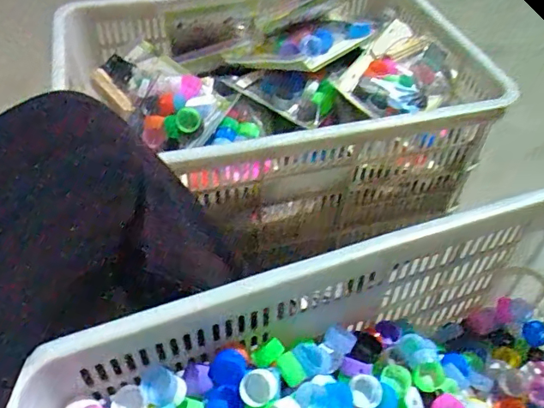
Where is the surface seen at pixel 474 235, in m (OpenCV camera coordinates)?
(0.217, 0.034, 0.536)

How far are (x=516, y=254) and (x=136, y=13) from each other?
2.264ft

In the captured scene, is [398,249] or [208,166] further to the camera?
[208,166]

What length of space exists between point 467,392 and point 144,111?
0.54m

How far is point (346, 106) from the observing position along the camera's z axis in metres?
0.72

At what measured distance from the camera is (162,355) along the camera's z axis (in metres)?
0.47

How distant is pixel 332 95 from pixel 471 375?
0.41 metres

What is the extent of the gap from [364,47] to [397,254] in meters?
0.39

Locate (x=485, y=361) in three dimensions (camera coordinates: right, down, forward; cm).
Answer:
(26.8, 19.8, 62.8)

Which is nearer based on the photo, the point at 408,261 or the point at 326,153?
the point at 408,261

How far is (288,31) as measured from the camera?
0.80 m

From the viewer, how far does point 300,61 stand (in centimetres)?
69.4

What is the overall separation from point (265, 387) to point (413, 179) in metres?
0.40

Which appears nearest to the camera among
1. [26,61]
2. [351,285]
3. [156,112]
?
[351,285]

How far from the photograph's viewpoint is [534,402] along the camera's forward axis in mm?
575

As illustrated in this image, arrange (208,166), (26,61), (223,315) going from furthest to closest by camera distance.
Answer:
(26,61) > (208,166) > (223,315)

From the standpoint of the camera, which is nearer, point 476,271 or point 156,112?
point 476,271

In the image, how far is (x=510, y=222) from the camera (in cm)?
54.5

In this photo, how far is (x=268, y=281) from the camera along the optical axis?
1.519 feet

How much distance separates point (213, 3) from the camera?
0.77 meters

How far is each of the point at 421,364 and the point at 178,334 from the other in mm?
272

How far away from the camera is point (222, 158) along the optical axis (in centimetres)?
60.2

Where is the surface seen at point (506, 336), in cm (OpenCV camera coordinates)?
(30.7, 17.3, 65.4)
